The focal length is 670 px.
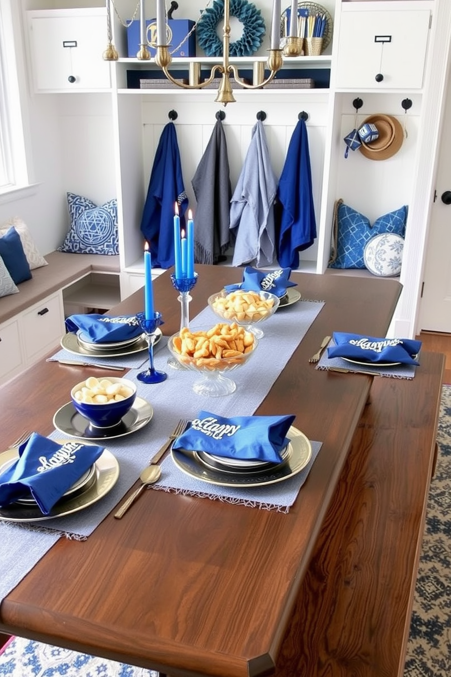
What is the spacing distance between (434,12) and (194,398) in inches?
105

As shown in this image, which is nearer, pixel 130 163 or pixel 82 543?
pixel 82 543

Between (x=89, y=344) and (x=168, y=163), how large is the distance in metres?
2.42

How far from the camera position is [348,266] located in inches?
165

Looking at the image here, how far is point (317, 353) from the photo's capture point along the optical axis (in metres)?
2.02

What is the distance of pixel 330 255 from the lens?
429cm

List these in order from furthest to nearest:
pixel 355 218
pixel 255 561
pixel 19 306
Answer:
pixel 355 218, pixel 19 306, pixel 255 561

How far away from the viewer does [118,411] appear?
5.06 feet

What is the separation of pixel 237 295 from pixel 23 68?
8.80 feet

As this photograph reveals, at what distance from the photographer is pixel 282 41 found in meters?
3.74

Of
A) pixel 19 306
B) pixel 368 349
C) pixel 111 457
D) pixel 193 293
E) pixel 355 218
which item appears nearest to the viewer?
pixel 111 457

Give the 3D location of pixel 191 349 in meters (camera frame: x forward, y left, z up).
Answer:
(1.69, 0.09, -0.03)

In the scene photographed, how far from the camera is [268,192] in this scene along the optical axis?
156 inches

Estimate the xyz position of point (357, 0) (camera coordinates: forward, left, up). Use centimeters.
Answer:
(351, -69, 177)

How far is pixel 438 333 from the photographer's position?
4.46 metres

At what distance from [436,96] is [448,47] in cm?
24

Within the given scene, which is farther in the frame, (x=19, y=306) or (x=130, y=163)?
(x=130, y=163)

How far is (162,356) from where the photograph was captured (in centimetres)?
201

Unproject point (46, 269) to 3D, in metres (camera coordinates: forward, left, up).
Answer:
(4.08, 1.09, 0.42)

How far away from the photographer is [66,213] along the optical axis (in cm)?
459

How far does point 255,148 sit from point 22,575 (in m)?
3.28

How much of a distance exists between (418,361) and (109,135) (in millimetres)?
2845

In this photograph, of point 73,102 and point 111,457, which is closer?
point 111,457
